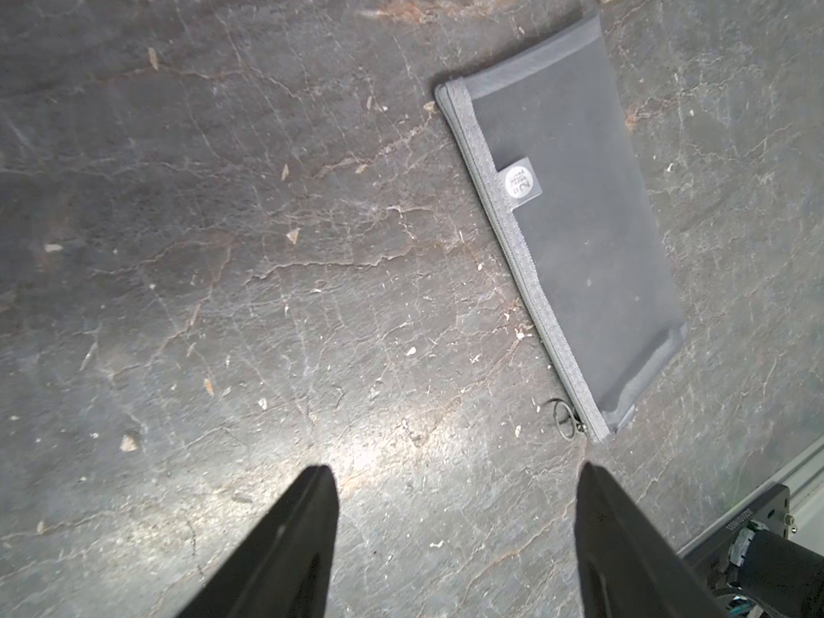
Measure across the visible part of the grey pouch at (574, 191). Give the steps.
Actual size ~ 22.2 cm
Edge pixels: (516, 56), (654, 376)
Size in the image = sqrt((654 - 516)**2 + (376 - 56)**2) = 348 px
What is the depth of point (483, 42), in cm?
22.1
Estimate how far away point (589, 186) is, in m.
0.269
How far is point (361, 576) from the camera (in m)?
0.211
